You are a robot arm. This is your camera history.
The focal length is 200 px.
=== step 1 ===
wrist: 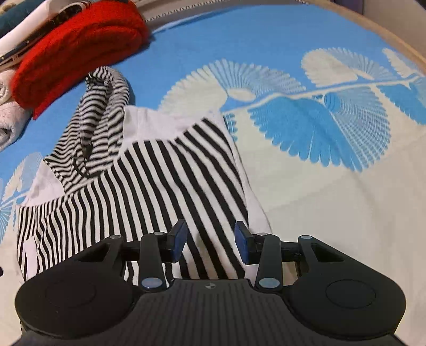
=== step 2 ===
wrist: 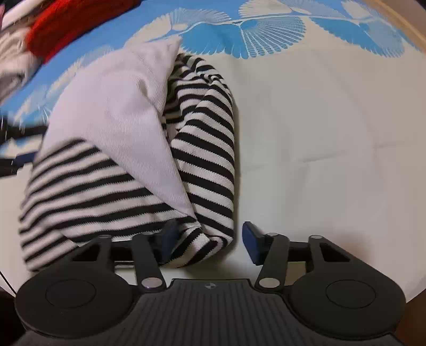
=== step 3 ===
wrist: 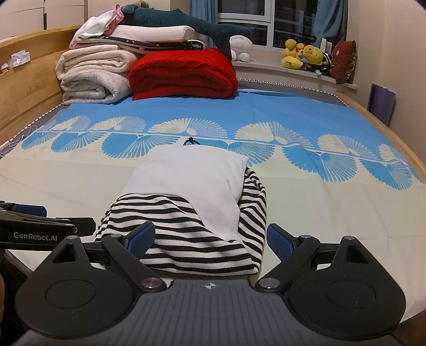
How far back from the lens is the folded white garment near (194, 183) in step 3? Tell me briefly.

That's 33.4 centimetres.

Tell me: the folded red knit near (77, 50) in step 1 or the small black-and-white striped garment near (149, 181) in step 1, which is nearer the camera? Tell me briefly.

The small black-and-white striped garment is closer.

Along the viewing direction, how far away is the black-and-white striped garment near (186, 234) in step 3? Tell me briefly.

The depth is 26.9 centimetres.

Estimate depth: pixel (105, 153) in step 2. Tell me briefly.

Its depth is about 14.2 centimetres.

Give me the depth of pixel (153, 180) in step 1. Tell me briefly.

The camera is 25.3 centimetres from pixel (153, 180) in step 1.

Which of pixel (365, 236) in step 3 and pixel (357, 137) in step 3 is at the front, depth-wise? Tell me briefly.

Pretty sure it's pixel (365, 236) in step 3.

